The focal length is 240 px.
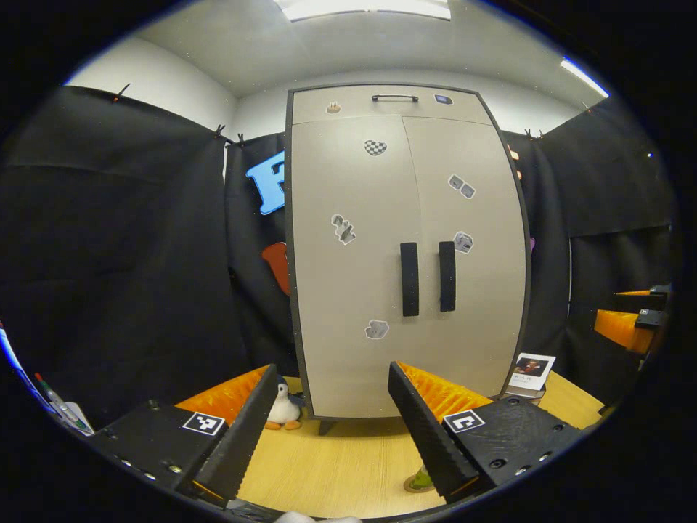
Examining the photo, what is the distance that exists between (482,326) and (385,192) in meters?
0.350

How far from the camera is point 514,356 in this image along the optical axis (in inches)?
15.25

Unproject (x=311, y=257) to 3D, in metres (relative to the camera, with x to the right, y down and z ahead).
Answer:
(-0.065, -0.008, 0.416)

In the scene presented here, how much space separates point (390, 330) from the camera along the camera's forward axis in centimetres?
41.0

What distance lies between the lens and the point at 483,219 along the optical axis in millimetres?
391

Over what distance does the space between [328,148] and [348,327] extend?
0.388m

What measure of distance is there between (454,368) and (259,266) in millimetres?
879

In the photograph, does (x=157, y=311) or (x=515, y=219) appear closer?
(x=515, y=219)

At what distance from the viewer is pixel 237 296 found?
3.253ft

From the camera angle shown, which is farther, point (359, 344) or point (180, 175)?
point (180, 175)

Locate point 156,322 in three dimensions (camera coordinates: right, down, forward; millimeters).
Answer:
(-649, 231, 572)

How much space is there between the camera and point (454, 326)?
1.318 ft

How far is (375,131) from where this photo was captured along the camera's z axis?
1.309 ft

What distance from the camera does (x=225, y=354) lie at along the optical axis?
85.7 cm

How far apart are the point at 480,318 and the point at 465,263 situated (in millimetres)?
131

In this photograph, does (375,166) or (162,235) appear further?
(162,235)

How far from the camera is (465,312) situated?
0.399 m
